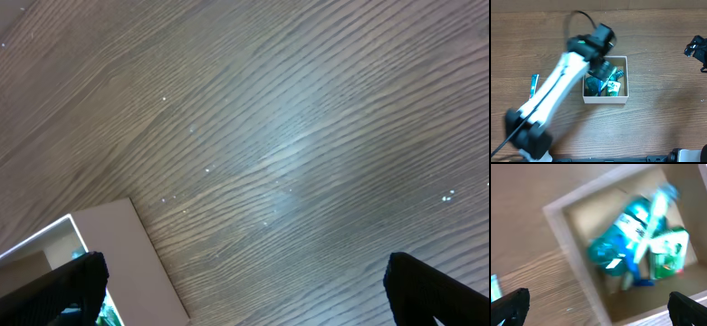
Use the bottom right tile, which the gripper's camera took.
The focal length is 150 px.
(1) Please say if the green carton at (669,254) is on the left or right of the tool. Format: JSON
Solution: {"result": "right"}
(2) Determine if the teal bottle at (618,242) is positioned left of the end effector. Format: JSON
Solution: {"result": false}
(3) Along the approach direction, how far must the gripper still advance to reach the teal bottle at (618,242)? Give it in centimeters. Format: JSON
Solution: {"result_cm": 14.8}
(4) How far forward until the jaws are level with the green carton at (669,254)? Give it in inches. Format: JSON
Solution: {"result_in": 5.0}
